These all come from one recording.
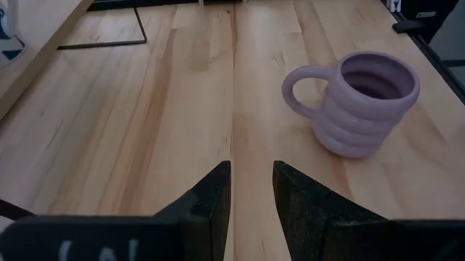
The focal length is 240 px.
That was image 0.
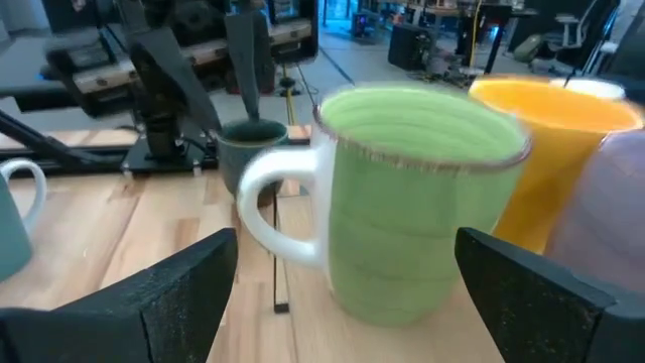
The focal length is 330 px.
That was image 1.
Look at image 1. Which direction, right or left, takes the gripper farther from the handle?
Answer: Right
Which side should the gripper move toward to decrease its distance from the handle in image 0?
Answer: Right
